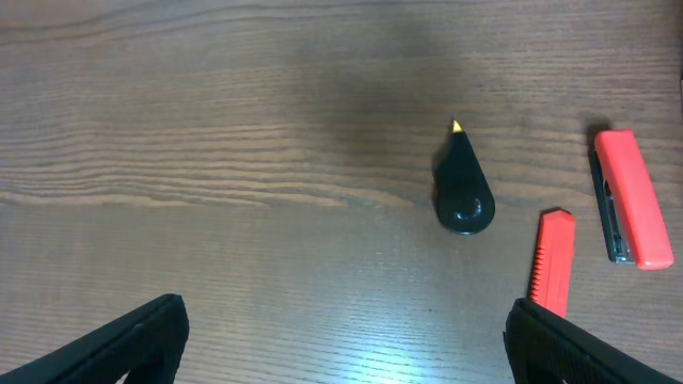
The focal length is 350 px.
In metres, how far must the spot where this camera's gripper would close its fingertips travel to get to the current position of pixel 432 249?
0.216

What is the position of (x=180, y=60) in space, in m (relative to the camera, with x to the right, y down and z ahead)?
(-0.178, -0.144, 0.374)

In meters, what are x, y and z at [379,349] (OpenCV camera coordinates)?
(0.030, 0.132, 0.292)

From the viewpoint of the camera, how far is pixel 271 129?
13.45 inches

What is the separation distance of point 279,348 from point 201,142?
0.704ft

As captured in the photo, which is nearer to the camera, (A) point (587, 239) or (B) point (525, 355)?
(B) point (525, 355)

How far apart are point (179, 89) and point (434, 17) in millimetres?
271

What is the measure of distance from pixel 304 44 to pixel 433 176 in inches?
7.33

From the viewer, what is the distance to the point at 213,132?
35.2 cm

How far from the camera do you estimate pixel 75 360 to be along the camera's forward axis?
0.060 meters

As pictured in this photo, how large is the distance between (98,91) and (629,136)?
0.513 metres

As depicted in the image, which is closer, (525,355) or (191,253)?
(525,355)

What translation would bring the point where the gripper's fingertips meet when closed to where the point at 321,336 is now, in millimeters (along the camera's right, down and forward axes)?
(-19, 92, 207)

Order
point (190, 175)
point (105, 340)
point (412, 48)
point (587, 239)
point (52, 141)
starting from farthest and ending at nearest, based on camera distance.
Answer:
point (52, 141) → point (190, 175) → point (412, 48) → point (587, 239) → point (105, 340)

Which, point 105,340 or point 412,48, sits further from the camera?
point 412,48

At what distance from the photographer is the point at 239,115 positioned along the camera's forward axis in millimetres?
350

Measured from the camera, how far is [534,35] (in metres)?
0.310

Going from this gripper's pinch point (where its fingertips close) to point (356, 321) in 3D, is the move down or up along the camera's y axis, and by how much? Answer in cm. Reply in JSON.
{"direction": "down", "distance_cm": 7.8}

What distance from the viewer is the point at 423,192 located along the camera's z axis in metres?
0.306

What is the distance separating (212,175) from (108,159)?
0.419 ft

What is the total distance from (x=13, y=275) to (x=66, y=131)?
165mm

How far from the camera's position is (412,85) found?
0.323 meters

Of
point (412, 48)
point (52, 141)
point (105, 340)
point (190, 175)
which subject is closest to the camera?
point (105, 340)

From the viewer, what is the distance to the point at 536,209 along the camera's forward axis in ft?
0.942

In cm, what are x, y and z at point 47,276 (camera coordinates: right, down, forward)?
(-31.3, 8.9, 36.1)

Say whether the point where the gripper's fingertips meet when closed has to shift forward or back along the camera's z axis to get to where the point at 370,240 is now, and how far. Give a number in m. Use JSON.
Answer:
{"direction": "forward", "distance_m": 0.212}

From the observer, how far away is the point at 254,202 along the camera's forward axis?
0.333 meters
